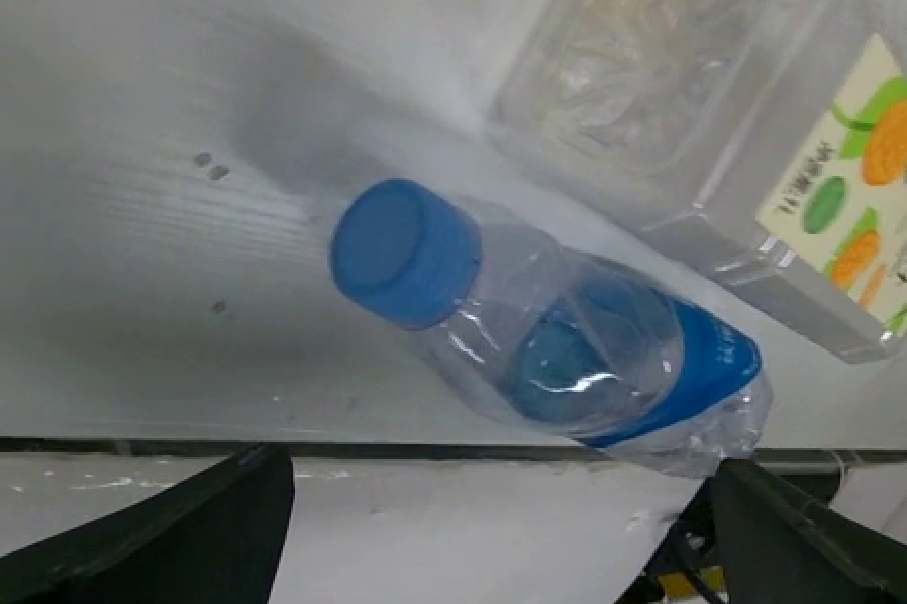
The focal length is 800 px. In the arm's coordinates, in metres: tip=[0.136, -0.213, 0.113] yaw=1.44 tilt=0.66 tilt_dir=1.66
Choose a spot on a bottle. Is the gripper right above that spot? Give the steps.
Bottle: at (554, 340)
Going straight down, the gripper lands at: (335, 295)
Offset right in the picture ~ 0.051 m
Offset up in the picture ~ -0.025 m
Picture right, in the arm's axes = (cos(yaw), sin(yaw)) = (cos(1.44), sin(1.44)) = (0.130, 0.991)
Picture up, in the arm's axes = (-sin(yaw), cos(yaw)) = (-0.991, 0.130)
Move = offset right * picture right + offset up * picture up = 0.051 * (0.130, 0.991) + (-0.025) * (-0.991, 0.130) = (0.031, 0.047) m
Target = tip + move = (0.136, -0.213) + (0.031, 0.047) = (0.167, -0.166) m
Distance to move = sqrt(0.031**2 + 0.047**2) = 0.056 m
Lined up (within 0.02 m)? 0.056 >= 0.02, so no
